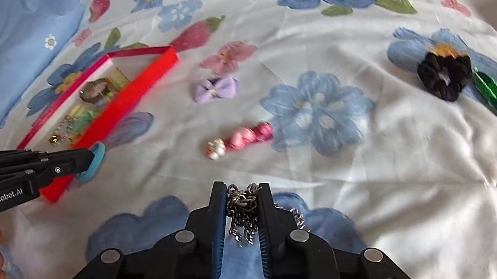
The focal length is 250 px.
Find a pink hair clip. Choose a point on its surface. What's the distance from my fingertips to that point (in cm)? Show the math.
Where the fingertips would meet: at (240, 193), depth ≈ 12.9 cm
Pink hair clip: at (261, 134), depth ≈ 21.1 cm
Forward = object depth − fingertip depth = 21.1 − 12.9 = 8.2 cm
Right of the fingertips ≈ 1.9 cm
Down from the fingertips ≈ -2.9 cm
Distance = √(forward² + right² + down²) = √(8.2² + 1.9² + (-2.9)²) = 8.9 cm
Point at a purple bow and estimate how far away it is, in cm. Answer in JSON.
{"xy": [218, 87], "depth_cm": 27.1}
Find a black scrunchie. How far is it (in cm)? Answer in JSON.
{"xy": [428, 69], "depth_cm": 19.0}
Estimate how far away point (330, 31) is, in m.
0.306
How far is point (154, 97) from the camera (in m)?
0.317
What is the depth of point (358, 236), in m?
0.129
